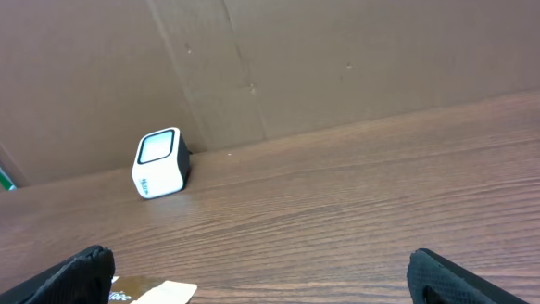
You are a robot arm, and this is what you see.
### Which of these two is further from the camera: the point at (420, 174), the point at (381, 62)?
point at (381, 62)

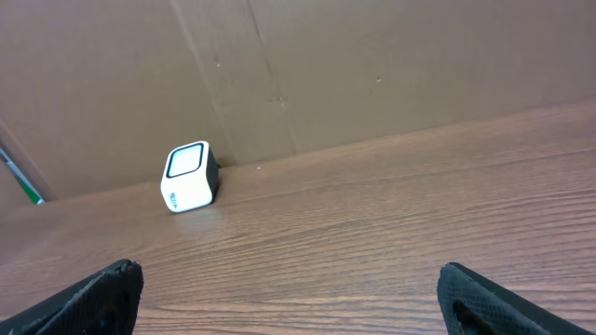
### Which of these two is further from the camera: the point at (131, 273), the point at (303, 48)?
point at (303, 48)

